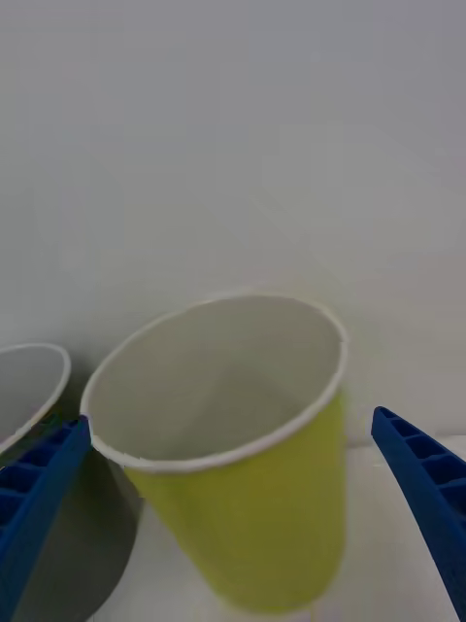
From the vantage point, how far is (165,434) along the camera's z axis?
38.2 cm

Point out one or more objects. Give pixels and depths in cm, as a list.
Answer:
- gray bin (29, 388): 41.7 cm

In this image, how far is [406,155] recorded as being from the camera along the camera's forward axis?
29.0 cm

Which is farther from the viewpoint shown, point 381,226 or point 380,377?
point 380,377

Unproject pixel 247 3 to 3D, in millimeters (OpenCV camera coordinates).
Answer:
(11, -212, 258)

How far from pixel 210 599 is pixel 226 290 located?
0.971 ft

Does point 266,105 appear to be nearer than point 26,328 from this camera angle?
Yes

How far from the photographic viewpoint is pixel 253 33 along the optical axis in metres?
0.266

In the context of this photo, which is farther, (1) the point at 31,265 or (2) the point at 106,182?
(1) the point at 31,265

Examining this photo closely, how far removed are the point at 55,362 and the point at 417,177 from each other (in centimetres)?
37.2

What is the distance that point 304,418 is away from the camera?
8.71 inches

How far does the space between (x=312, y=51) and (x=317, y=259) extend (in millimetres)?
157

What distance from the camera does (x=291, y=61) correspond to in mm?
272

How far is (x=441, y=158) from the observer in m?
0.289

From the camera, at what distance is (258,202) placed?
1.046ft

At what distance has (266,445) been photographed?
0.698ft

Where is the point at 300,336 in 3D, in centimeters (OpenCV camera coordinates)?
(6.4, 2.3, 35.4)

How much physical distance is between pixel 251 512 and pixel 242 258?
20.6 centimetres
